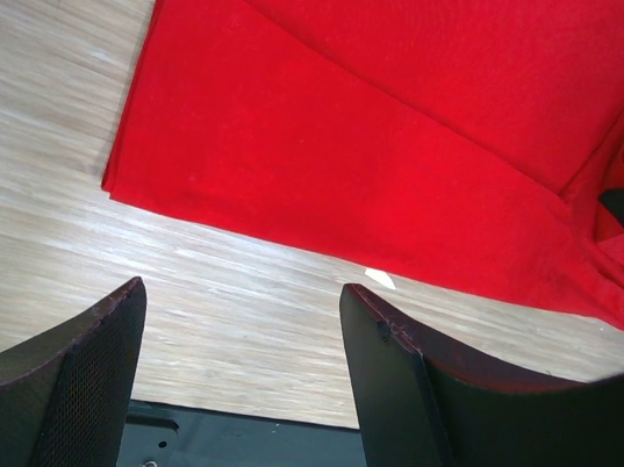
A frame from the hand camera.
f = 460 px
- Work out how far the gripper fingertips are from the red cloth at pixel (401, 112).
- around 22.7 cm
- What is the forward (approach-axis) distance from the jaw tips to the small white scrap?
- around 12.4 cm
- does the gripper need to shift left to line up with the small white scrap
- nope
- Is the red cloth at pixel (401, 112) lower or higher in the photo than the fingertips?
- higher
